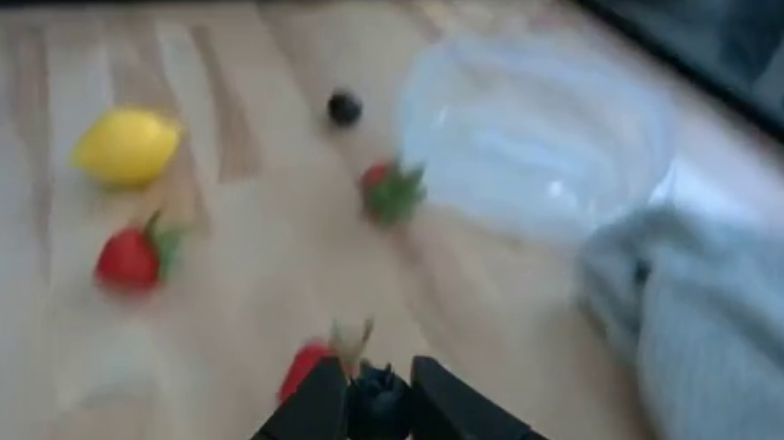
Need the closer of the red strawberry located at (141, 251) and the cloth located at (749, 319) to the camera.
[1] the red strawberry
[2] the cloth
=> [2]
Could you tell me the width of the red strawberry located at (141, 251)?
[1] 6.3 centimetres
[2] 3.8 centimetres
[3] 10.5 centimetres
[4] 2.3 centimetres
=> [2]
What's the 3D distance the cloth located at (749, 319) to the red strawberry located at (141, 251)?
[1] 114.9 centimetres
[2] 238.6 centimetres
[3] 26.7 centimetres
[4] 55.4 centimetres
=> [3]
